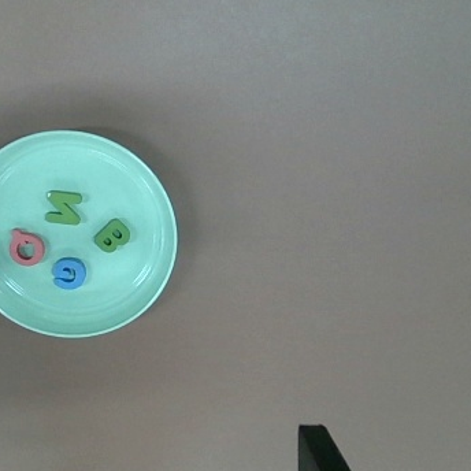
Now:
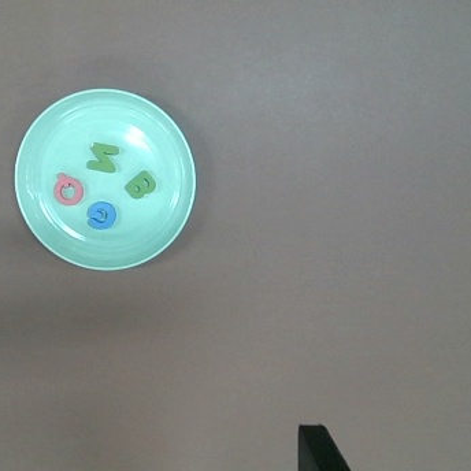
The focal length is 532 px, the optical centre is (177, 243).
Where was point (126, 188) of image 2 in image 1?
[95, 240]
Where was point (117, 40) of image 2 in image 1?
[66, 62]
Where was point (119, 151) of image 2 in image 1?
[83, 198]
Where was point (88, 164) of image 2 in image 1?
[46, 217]
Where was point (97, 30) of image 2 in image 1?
[40, 52]
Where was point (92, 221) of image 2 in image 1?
[59, 280]
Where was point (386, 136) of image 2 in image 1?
[401, 157]
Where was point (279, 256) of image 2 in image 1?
[280, 301]
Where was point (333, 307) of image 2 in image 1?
[342, 350]
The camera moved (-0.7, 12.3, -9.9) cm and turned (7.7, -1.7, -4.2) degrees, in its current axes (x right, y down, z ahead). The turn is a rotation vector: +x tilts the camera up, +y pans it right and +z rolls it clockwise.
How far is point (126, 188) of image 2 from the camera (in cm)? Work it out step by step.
Match in image 1: (95, 240)
Lens distortion: small
Corrected for the turn = (95, 240) rotated by (-7.7, 1.7, 4.2) degrees = (108, 306)
Shift in y = 306 - 188 = 118 px
Pixels from centre = 306 - 243 = 63 px
Depth = (focal length * move down - pixels from centre * move ahead) / shift = (532 * 12.3 - 63 * (-9.9)) / 118 = (6543.6 - (-623.7)) / 118 = 7167.3 / 118 = 60.7 cm
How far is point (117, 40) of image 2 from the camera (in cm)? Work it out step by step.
Match in image 1: (66, 62)
Lens distortion: small
Corrected for the turn = (66, 62) rotated by (-7.7, 1.7, 4.2) degrees = (96, 133)
Shift in y = 133 - 40 = 93 px
Pixels from centre = 133 - 243 = -110 px
Depth = (focal length * move down - pixels from centre * move ahead) / shift = (532 * 12.3 - (-110) * (-9.9)) / 93 = (6543.6 - 1089) / 93 = 5454.6 / 93 = 58.7 cm
